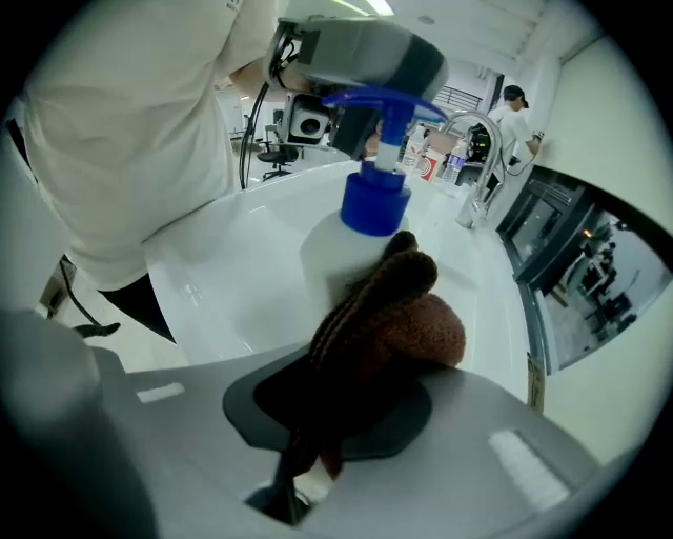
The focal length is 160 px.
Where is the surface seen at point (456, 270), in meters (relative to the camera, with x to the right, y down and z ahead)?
(0.196, 0.008, 0.220)

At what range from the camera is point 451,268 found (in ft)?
0.730

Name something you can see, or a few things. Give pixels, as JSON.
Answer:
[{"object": "bunched brown cloth", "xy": [395, 315]}, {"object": "soap dispenser", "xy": [371, 203]}]

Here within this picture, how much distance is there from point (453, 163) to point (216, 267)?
0.841 metres

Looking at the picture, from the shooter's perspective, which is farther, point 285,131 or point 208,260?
point 208,260

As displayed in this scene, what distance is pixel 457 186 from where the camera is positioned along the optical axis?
0.601 meters

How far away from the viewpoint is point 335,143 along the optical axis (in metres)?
0.122

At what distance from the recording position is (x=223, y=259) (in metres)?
0.188

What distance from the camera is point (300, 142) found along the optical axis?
0.133 meters

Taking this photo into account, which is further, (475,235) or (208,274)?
(475,235)

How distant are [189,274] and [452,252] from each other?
418 millimetres

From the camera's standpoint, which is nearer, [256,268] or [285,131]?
[285,131]

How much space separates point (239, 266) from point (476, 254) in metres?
0.402

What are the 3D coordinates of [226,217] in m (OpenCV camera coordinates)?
(-0.200, -0.087, 0.250)

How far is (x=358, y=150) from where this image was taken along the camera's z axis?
4.08 inches

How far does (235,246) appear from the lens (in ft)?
0.672

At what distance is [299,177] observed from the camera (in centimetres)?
39.3

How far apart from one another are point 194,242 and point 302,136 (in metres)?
0.227
